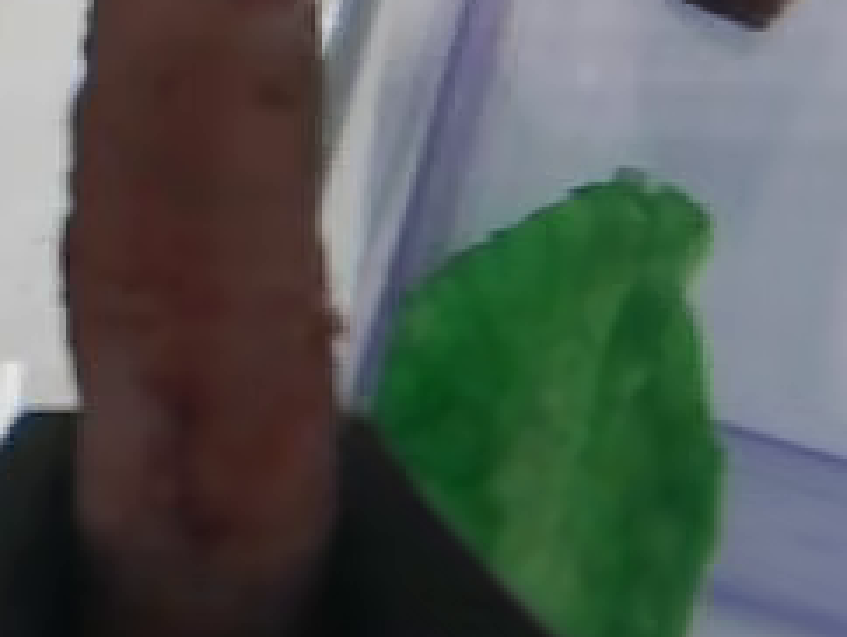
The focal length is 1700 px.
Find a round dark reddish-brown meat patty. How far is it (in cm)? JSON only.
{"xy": [190, 229], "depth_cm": 9.7}
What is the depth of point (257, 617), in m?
0.096
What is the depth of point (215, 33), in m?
0.102
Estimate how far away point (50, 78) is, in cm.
31.7
